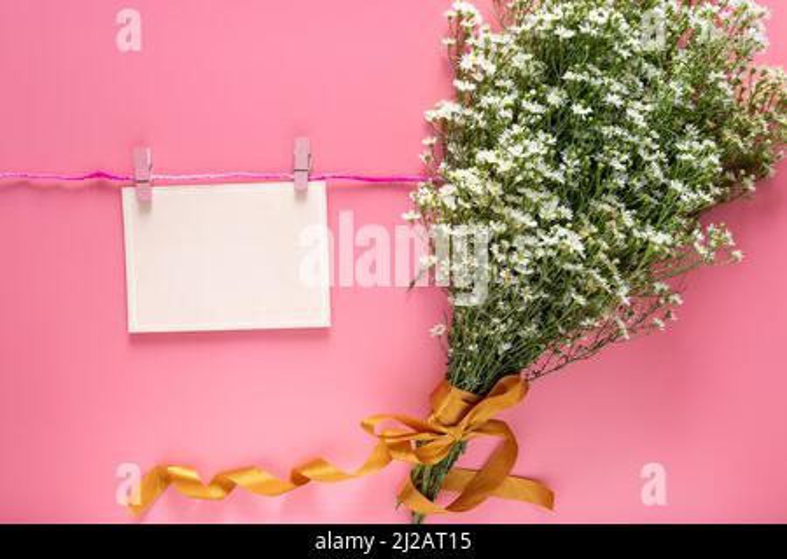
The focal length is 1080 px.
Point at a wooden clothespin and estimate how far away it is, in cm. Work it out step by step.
Pixel: (144, 173)
Opposite edges: (142, 147), (144, 203)
Apparent span = sqrt((144 - 142)^2 + (203 - 147)^2) = 56 px
Actual span ≈ 3.8 cm
Distance from the camera = focal length * actual span / apparent span = 1080 * 3.8 / 56 = 73.3 cm
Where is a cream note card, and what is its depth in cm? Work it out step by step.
Pixel: (228, 257)
Opposite edges: (126, 261), (327, 255)
Apparent span = sqrt((327 - 126)^2 + (261 - 255)^2) = 201 px
Actual span ≈ 13.9 cm
Distance from the camera = focal length * actual span / apparent span = 1080 * 13.9 / 201 = 74.7 cm
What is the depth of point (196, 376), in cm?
75.5
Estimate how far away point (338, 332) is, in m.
0.76
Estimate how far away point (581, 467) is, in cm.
77.1
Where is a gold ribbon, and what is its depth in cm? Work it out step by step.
Pixel: (392, 446)
Opposite edges: (140, 491), (515, 442)
Apparent span = sqrt((515 - 140)^2 + (491 - 442)^2) = 378 px
Actual span ≈ 25.6 cm
Distance from the camera = focal length * actual span / apparent span = 1080 * 25.6 / 378 = 73.1 cm
